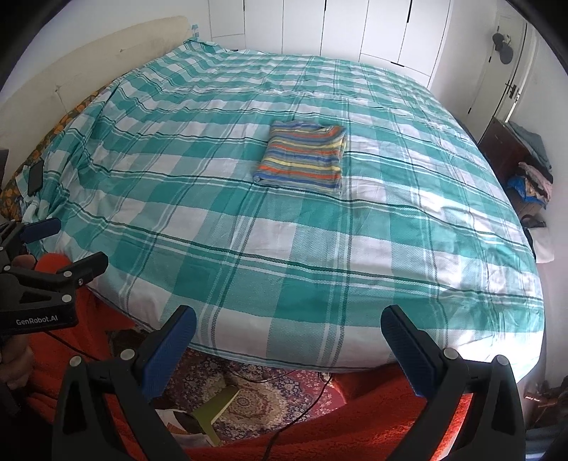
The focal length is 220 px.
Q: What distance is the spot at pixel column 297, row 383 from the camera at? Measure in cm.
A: 64.0cm
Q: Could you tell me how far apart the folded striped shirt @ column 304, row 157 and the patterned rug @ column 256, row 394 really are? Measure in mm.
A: 745mm
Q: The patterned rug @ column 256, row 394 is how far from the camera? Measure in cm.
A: 61.7cm
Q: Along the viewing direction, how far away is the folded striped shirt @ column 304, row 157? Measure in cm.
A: 49.0cm
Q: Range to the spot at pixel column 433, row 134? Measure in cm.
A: 61.6cm
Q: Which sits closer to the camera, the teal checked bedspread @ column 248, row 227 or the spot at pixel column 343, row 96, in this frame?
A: the teal checked bedspread @ column 248, row 227
